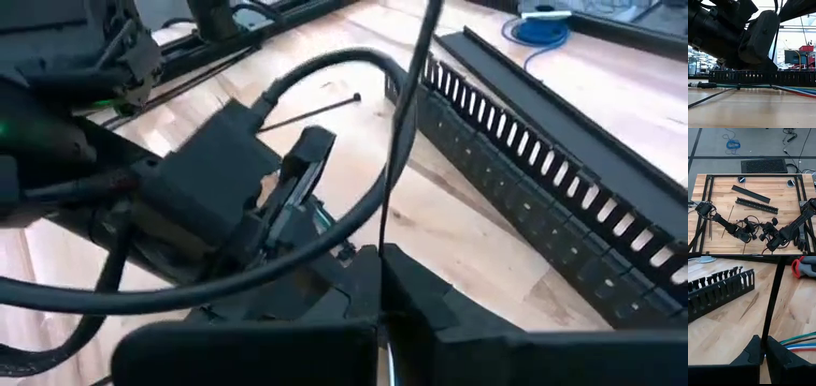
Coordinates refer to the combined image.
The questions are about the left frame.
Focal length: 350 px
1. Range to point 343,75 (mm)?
It's about 453 millimeters away.
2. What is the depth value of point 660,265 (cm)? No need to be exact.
Roughly 23 centimeters.
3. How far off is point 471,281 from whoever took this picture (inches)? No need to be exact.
Roughly 10 inches from the viewpoint.
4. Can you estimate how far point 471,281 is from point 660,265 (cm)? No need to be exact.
About 12 centimeters apart.
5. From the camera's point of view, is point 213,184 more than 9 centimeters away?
yes
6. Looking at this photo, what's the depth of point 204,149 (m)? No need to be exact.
Roughly 0.13 meters from the viewpoint.
